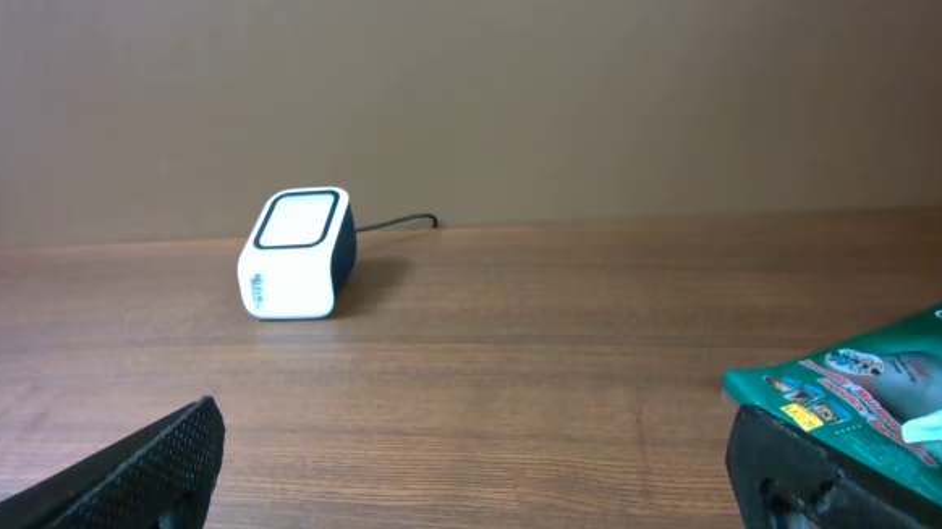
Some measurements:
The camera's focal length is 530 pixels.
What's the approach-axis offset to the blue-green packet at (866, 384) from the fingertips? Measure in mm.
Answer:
193 millimeters
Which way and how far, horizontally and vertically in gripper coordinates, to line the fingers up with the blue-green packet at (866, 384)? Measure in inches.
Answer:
9.8 inches to the right, 6.0 inches down
